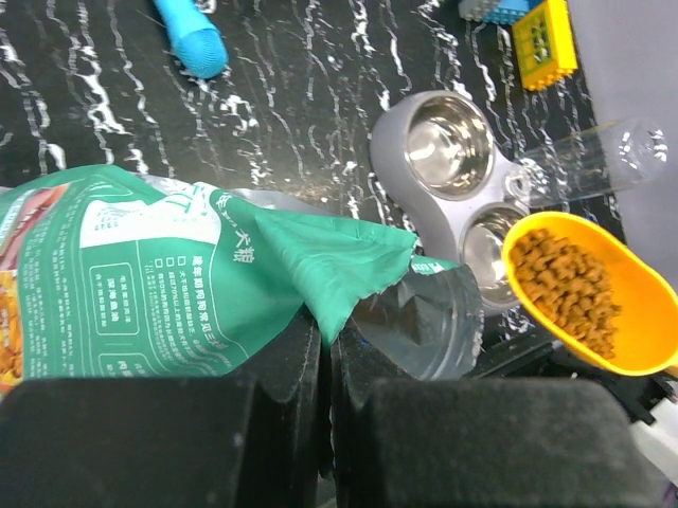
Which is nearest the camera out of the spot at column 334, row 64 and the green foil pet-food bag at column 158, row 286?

the green foil pet-food bag at column 158, row 286

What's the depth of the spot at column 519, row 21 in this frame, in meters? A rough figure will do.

roughly 0.60 m

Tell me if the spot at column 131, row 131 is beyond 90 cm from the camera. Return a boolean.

false

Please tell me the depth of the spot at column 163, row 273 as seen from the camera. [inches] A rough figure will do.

roughly 6 in

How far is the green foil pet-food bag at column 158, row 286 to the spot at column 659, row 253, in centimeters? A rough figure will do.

roughly 80 cm

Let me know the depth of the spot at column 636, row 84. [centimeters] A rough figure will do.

roughly 64 cm

